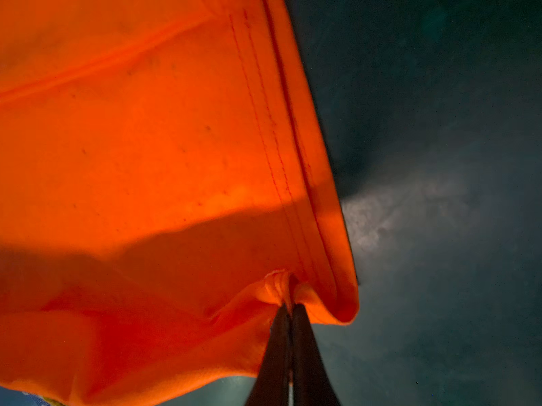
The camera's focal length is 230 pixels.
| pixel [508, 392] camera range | 13 cm. |
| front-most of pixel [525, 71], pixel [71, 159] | Pixel [525, 71]. |
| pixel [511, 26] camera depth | 6 cm. |
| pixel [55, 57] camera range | 11 cm. |
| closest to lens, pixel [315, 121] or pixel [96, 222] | Pixel [315, 121]. |
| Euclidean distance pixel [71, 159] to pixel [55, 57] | 6 cm. |
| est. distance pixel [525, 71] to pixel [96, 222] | 23 cm. |
